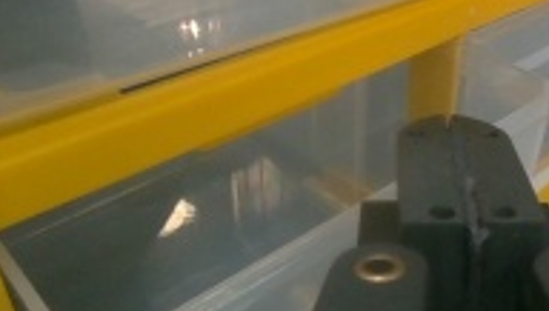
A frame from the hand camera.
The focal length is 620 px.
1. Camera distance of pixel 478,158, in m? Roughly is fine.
0.10m.
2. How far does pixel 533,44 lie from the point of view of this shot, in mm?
179mm.
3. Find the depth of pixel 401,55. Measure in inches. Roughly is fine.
6in.
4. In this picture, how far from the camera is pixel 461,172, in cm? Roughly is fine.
9cm.
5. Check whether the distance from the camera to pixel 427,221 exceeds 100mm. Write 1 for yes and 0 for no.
0
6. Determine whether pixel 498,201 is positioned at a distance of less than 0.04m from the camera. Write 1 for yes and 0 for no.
0
